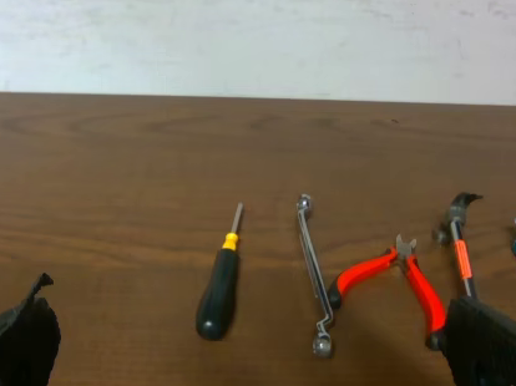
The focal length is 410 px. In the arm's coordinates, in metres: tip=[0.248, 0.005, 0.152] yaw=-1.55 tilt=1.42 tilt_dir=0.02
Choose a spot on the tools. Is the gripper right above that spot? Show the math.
Tools: at (216, 308)
Going straight down, the gripper lands: below the image
Error right in the image ≈ -0.022 m
Error up in the image ≈ 0.123 m
Image right, in the arm's axes = (cos(yaw), sin(yaw)) = (cos(-1.55), sin(-1.55)) = (0.021, -1.000)
Image up, in the arm's axes = (-sin(yaw), cos(yaw)) = (1.000, 0.021)
Move = error right * image right + error up * image up = -0.022 * (0.021, -1.000) + 0.123 * (1.000, 0.021) = (0.123, 0.025) m
Goal = tip + move = (0.248, 0.005) + (0.123, 0.025) = (0.371, 0.030) m
Distance to move = sqrt(0.123^2 + 0.025^2) = 0.126 m
Lined up (within 0.02 m)? 0.126 >= 0.02, so no
